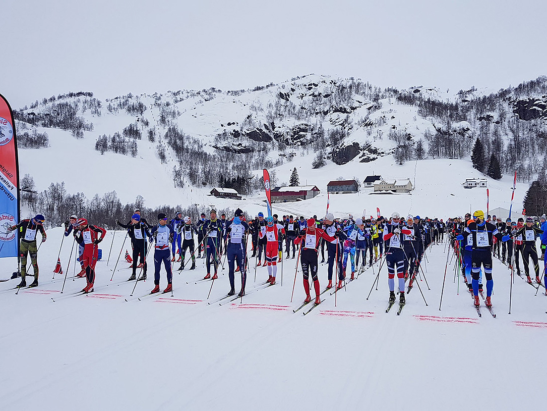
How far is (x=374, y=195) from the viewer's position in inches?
2649

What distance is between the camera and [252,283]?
1127cm

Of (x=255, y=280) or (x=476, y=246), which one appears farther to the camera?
(x=255, y=280)

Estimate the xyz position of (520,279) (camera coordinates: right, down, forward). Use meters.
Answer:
(7.95, 2.38, 11.74)

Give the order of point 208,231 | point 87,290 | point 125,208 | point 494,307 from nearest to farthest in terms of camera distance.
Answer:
1. point 494,307
2. point 87,290
3. point 208,231
4. point 125,208

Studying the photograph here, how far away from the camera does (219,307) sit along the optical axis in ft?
26.4

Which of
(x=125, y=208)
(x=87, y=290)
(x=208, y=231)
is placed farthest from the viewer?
(x=125, y=208)

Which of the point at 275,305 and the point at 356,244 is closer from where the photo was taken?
the point at 275,305

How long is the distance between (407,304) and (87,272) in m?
7.89

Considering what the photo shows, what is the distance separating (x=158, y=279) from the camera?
956 cm

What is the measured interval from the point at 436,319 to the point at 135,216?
8993mm

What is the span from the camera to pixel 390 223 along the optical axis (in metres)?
10.9

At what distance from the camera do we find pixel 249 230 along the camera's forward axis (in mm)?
10917

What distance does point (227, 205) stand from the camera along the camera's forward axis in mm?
69809

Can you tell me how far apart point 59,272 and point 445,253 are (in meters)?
19.1

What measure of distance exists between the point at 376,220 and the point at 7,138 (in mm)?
15033

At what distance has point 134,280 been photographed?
11.5 metres

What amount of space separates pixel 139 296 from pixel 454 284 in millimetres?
8871

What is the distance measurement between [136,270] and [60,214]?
5061 centimetres

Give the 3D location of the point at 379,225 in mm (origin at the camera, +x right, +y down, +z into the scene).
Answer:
(5127, 982, 17820)

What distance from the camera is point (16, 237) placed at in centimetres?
1205

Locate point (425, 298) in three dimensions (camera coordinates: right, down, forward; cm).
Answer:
(366, 224, 888)

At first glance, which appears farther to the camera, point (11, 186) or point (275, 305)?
point (11, 186)
